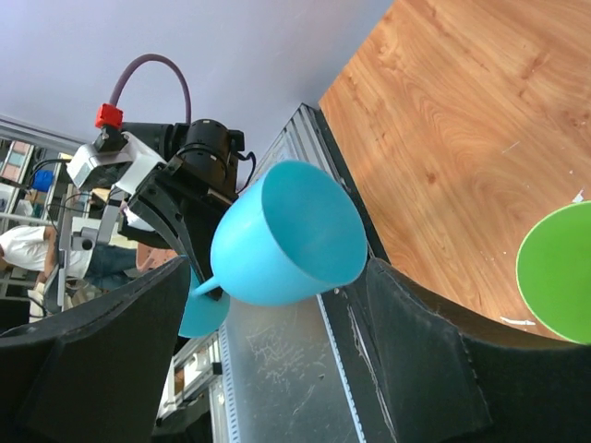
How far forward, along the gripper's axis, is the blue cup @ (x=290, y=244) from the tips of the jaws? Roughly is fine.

0.05 m

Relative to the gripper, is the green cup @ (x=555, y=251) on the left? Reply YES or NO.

NO

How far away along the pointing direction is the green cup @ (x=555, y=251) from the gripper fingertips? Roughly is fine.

0.06 m

